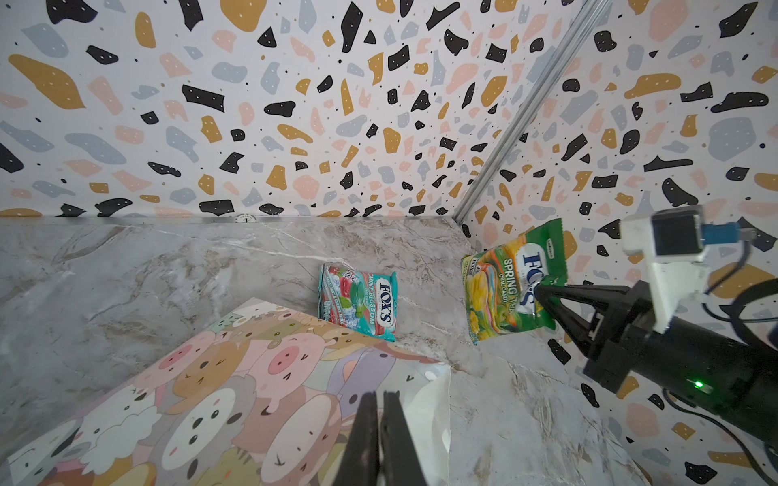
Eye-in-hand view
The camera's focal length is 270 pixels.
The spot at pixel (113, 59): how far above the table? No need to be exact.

It's 22 centimeters up.

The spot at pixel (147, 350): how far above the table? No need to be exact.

Its height is 0 centimeters.

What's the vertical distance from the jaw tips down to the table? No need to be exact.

I'd estimate 32 centimeters.

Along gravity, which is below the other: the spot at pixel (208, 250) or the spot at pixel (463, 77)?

The spot at pixel (208, 250) is lower.

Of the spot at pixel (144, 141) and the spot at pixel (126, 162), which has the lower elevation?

It's the spot at pixel (126, 162).

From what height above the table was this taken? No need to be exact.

It's 41 centimeters up.

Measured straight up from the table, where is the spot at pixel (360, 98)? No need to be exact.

Its height is 24 centimeters.

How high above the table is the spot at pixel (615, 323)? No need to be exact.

Its height is 29 centimeters.

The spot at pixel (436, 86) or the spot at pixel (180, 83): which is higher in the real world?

It's the spot at pixel (436, 86).

